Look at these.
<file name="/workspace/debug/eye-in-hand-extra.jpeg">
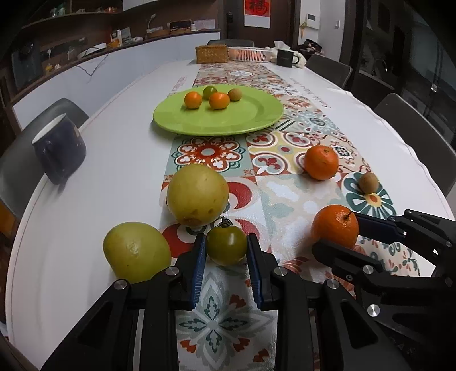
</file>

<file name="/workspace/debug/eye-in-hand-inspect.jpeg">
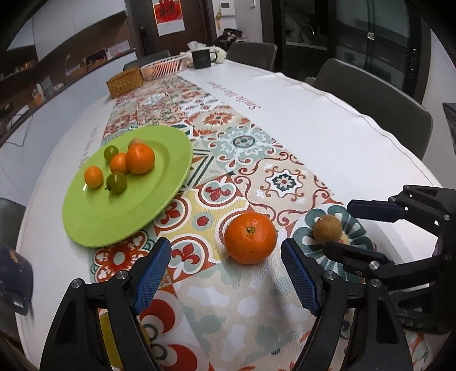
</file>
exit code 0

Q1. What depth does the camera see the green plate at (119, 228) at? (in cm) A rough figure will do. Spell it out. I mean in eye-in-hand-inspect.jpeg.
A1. Fifteen centimetres.

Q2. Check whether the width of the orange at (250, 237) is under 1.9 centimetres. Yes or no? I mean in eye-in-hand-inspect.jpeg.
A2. No.

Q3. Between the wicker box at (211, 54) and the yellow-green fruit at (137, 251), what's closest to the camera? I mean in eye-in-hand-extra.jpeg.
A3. The yellow-green fruit.

